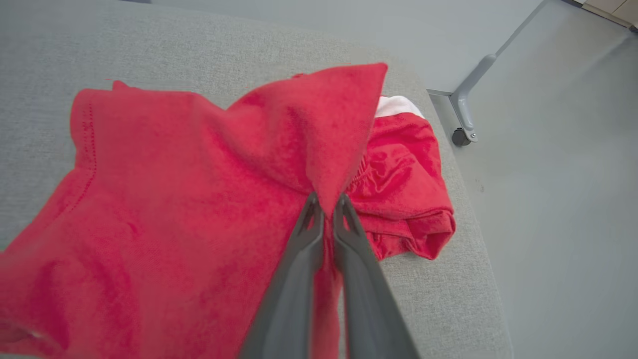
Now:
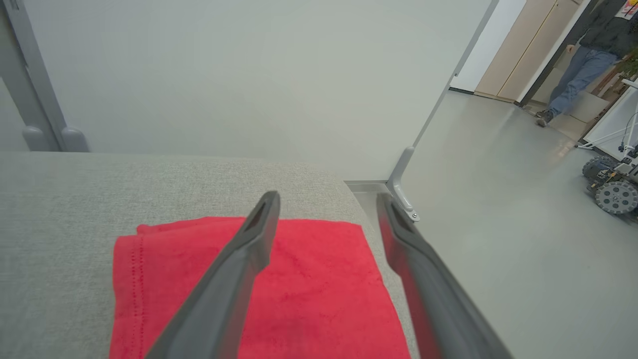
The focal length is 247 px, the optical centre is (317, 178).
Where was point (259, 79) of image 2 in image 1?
out of view
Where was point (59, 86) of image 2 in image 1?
out of view
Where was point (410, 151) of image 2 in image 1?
[491, 61]
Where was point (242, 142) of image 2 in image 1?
[305, 23]
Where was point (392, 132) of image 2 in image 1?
[478, 31]
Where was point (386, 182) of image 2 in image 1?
[450, 95]
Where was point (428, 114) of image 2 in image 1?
[530, 13]
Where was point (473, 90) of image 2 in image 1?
[583, 3]
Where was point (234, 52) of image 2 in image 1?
out of view
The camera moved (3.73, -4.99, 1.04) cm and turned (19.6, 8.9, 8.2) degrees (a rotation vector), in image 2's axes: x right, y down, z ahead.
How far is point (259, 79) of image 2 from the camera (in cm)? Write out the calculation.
In image 1: out of view, so can't triangulate
Estimated depth ~ 59.3 cm
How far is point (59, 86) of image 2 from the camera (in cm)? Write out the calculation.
In image 1: out of view, so can't triangulate
Estimated depth ~ 47.5 cm
